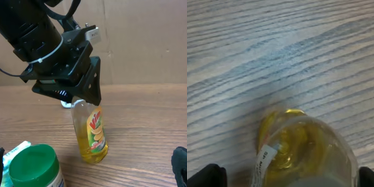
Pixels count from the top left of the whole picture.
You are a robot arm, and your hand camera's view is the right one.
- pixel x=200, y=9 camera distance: 21.0 cm
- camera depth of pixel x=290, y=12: 21.5 cm
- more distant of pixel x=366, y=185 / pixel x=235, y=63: Pixel x=235, y=63
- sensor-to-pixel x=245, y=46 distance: 21.2 cm
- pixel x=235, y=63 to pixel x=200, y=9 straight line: 5.8 cm
